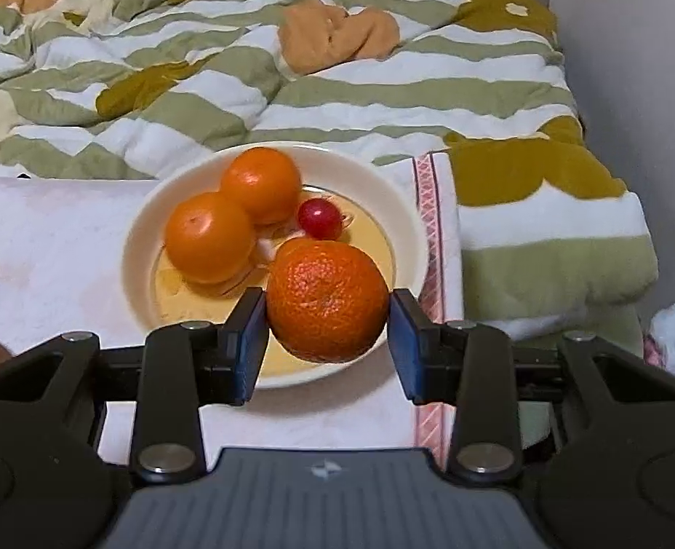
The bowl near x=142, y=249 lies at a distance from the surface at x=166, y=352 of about 28.1 cm.
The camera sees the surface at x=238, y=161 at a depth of 36.5 cm.
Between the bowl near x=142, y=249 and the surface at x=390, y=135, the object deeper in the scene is the surface at x=390, y=135.
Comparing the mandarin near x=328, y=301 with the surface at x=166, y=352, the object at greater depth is the mandarin near x=328, y=301.
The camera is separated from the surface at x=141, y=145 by 67.2 cm.
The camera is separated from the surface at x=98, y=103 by 78.0 cm.
